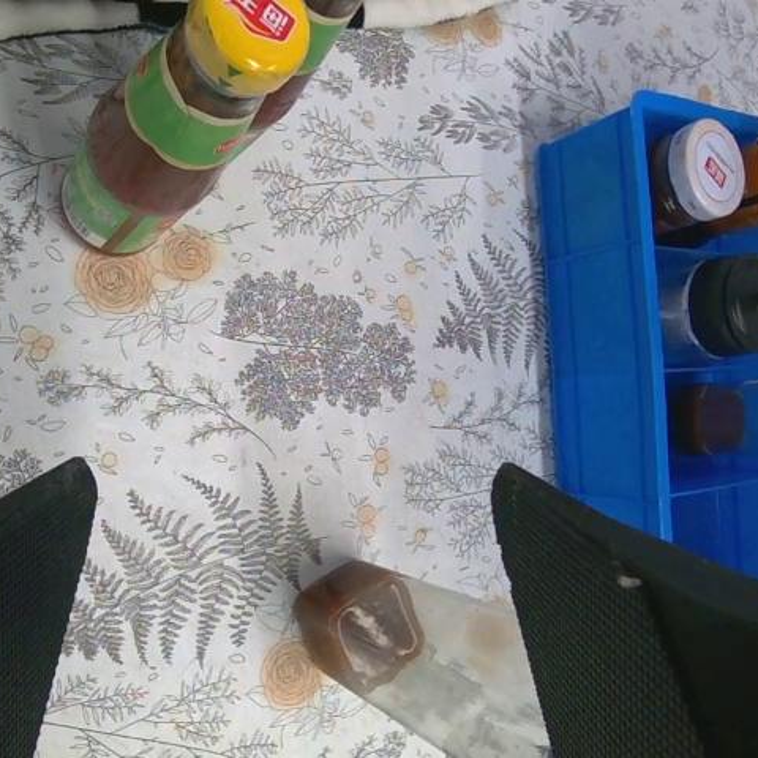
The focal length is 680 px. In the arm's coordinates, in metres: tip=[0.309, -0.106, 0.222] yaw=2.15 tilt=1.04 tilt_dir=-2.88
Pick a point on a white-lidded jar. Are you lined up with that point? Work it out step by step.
White-lidded jar: at (694, 157)
Where the gripper would land if lowered vertically: (97, 455)
Error right in the picture ≈ 0.322 m
Error up in the picture ≈ 0.179 m
Picture right, in the arm's axes = (cos(yaw), sin(yaw)) = (cos(2.15), sin(2.15)) = (-0.547, 0.837)
Picture up, in the arm's axes = (-sin(yaw), cos(yaw)) = (-0.837, -0.547)
Move = error right · picture right + error up · picture up = 0.322 · (-0.547, 0.837) + 0.179 · (-0.837, -0.547) = (-0.326, 0.172) m
New position = tip + move = (0.309, -0.106) + (-0.326, 0.172) = (-0.017, 0.066) m
Distance to move = √((-0.326)² + 0.172²) = 0.369 m
Lined up (within 0.02 m)? 0.369 ≥ 0.02, so no
